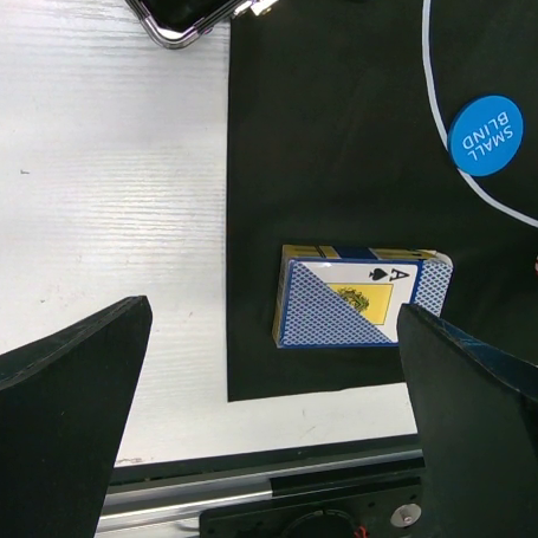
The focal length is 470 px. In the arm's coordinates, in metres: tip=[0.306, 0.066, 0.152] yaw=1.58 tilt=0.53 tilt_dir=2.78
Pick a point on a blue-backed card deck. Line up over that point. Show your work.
Blue-backed card deck: at (362, 312)
Spot straight below the gripper: (232, 197)
Gap right in the picture: about 0.080 m
Gap up in the picture: about -0.078 m
Picture right, in the arm's axes = (cos(yaw), sin(yaw)) = (cos(1.58), sin(1.58)) = (-0.009, 1.000)
Picture up, in the arm's axes = (-sin(yaw), cos(yaw)) = (-1.000, -0.009)
Move = gap right * picture right + gap up * picture up = 0.080 * (-0.009, 1.000) + (-0.078) * (-1.000, -0.009) = (0.077, 0.081) m
New position = tip + move = (0.306, 0.066) + (0.077, 0.081) = (0.383, 0.147) m
Distance to move = sqrt(0.077^2 + 0.081^2) = 0.112 m
Lined up to begin with (within 0.02 m)? 0.112 >= 0.02, so no
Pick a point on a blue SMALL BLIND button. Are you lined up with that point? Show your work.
Blue SMALL BLIND button: at (486, 134)
Spot straight below the gripper: (232, 197)
Gap right in the picture: about 0.160 m
Gap up in the picture: about 0.035 m
Picture right, in the arm's axes = (cos(yaw), sin(yaw)) = (cos(1.58), sin(1.58)) = (-0.009, 1.000)
Picture up, in the arm's axes = (-sin(yaw), cos(yaw)) = (-1.000, -0.009)
Move = gap right * picture right + gap up * picture up = 0.160 * (-0.009, 1.000) + 0.035 * (-1.000, -0.009) = (-0.036, 0.160) m
New position = tip + move = (0.306, 0.066) + (-0.036, 0.160) = (0.270, 0.226) m
Distance to move = sqrt((-0.036)^2 + 0.160^2) = 0.164 m
Lined up (within 0.02 m)? 0.164 >= 0.02, so no
